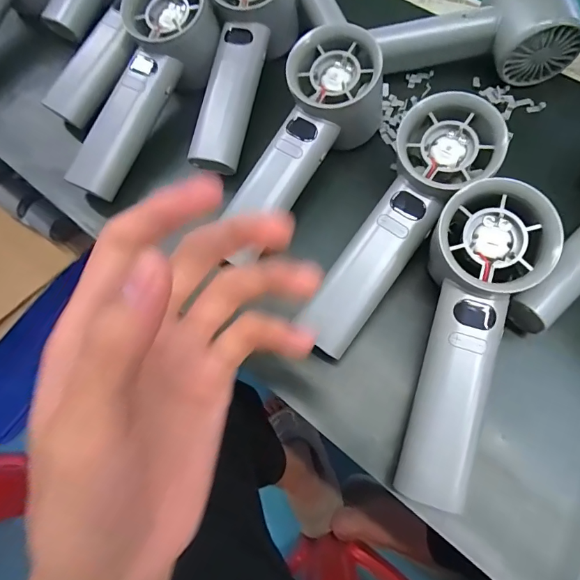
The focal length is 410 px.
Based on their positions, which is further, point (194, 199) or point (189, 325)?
point (189, 325)

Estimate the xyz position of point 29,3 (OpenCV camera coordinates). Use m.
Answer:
(-0.218, -0.241, 0.345)

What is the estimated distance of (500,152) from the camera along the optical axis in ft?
0.669

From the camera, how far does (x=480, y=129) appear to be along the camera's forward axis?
0.212 meters

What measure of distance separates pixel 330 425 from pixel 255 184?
0.149 metres

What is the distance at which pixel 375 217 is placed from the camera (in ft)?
0.748

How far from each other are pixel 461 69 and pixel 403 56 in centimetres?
5.1

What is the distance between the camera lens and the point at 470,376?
0.646 ft

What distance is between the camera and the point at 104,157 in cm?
27.7

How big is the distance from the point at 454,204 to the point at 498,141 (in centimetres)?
4.7

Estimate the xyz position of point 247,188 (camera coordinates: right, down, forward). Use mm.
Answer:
(-26, -62, 247)

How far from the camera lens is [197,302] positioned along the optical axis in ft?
0.589

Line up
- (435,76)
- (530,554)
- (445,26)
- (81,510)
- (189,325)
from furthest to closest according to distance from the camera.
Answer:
1. (435,76)
2. (445,26)
3. (530,554)
4. (189,325)
5. (81,510)

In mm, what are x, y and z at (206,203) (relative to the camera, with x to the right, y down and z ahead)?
(-30, -31, 147)

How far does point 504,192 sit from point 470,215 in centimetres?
2.0

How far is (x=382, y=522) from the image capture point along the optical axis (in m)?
0.679

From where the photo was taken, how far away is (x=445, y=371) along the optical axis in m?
0.199

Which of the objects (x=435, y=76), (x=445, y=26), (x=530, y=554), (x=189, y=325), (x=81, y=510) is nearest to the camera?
(x=81, y=510)

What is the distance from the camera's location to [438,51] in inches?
10.55

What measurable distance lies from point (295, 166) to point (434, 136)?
0.083 m

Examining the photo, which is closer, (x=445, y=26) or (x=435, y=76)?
(x=445, y=26)

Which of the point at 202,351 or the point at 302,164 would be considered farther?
the point at 302,164
